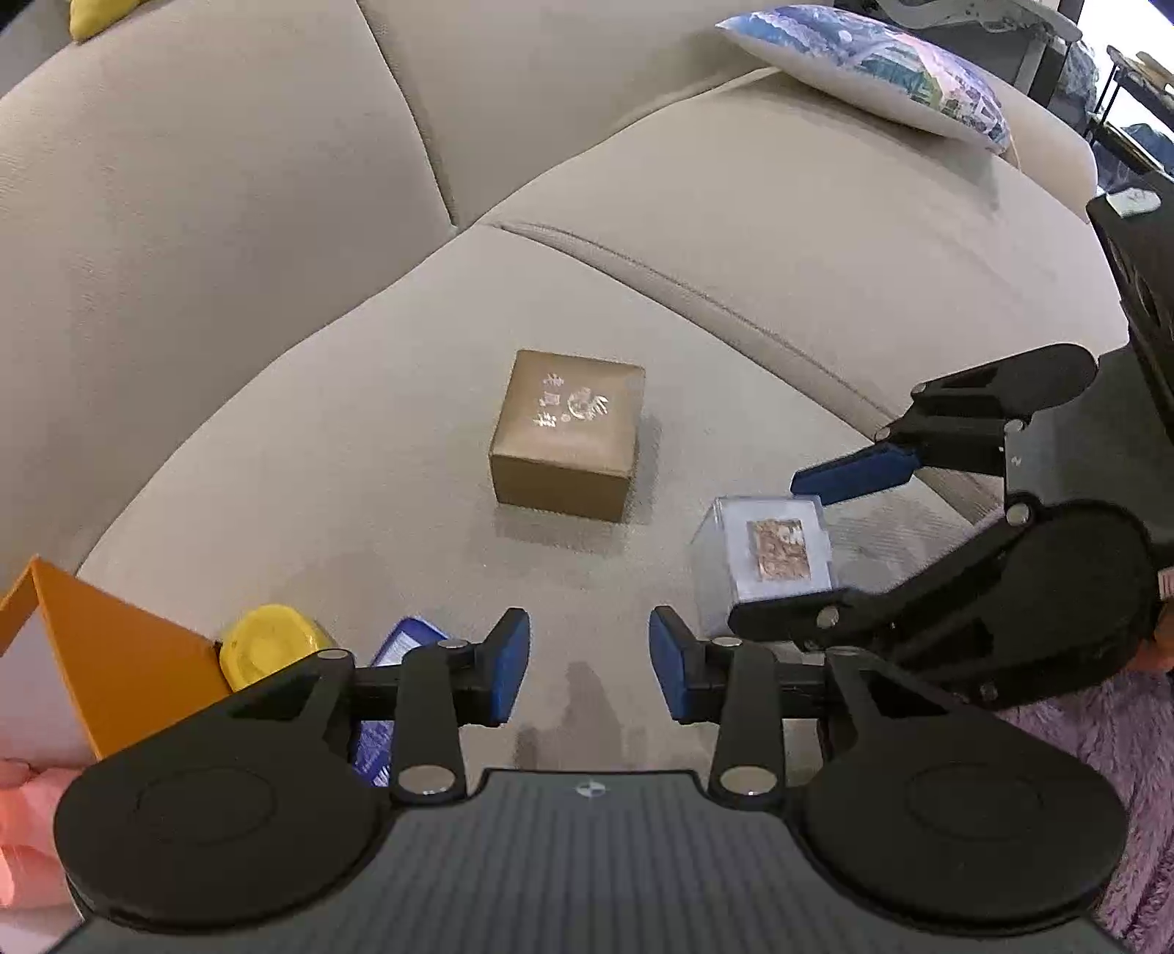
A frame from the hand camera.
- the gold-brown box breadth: 6.1 centimetres
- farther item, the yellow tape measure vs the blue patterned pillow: the blue patterned pillow
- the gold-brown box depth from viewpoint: 23.4 centimetres
